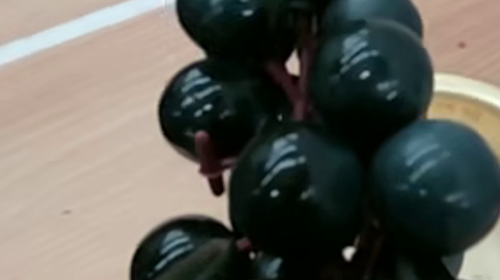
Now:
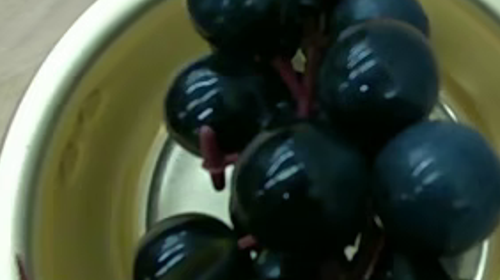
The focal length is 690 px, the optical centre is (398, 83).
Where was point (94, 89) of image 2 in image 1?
hidden
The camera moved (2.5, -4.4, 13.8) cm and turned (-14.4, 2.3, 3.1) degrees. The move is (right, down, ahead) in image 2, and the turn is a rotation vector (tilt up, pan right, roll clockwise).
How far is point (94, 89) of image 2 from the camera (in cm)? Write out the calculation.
In image 1: hidden, so can't triangulate
Depth by eye ~ 18.6 cm
